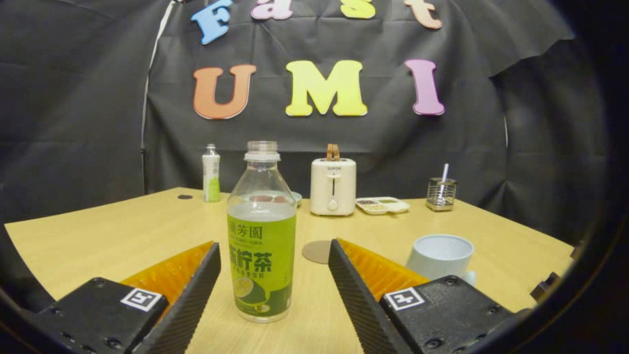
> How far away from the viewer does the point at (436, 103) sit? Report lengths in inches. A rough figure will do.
34 inches
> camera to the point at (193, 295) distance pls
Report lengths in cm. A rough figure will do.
8 centimeters
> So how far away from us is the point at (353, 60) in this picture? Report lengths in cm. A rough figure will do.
84 centimeters
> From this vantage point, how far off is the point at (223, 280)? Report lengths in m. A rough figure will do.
0.25 meters
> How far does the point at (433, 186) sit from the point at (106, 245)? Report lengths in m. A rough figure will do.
0.83 meters
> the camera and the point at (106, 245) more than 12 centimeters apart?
Yes
